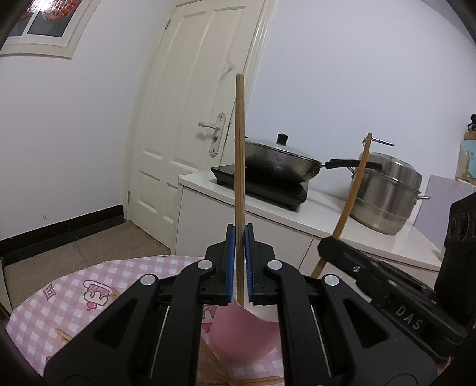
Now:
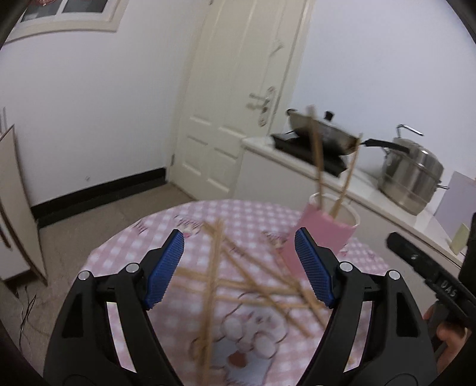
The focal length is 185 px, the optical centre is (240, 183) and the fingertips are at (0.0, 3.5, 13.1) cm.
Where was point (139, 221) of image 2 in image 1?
[50, 284]
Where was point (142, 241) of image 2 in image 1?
[50, 309]
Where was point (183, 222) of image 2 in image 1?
[92, 289]
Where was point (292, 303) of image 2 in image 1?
out of view
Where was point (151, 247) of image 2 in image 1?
[56, 318]
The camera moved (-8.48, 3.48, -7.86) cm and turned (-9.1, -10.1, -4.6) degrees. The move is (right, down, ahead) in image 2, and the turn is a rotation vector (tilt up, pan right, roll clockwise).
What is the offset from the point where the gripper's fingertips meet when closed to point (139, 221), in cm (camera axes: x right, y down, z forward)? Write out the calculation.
Same point in image 1: (50, 284)
Lens distortion: too large to triangulate
Depth by eye ~ 25.4 cm
Right of the camera ~ -15.6 cm
Down from the camera ~ 5.9 cm
From the fingertips = (right, down, depth) - fingertips = (-15.6, 5.9, 25.4) - (0.0, 3.5, 13.1) = (-15.6, 2.4, 12.3) cm
Between the fingers? no
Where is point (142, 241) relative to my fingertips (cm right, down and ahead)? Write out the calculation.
Same point in image 1: (50, 309)
Lens distortion: too large to triangulate
Depth by eye ~ 22.4 cm
Right of the camera ~ -13.6 cm
Down from the camera ~ 8.0 cm
From the fingertips = (right, down, depth) - fingertips = (-13.6, 8.0, 22.4) - (0.0, 3.5, 13.1) = (-13.6, 4.5, 9.3) cm
Between the fingers? no
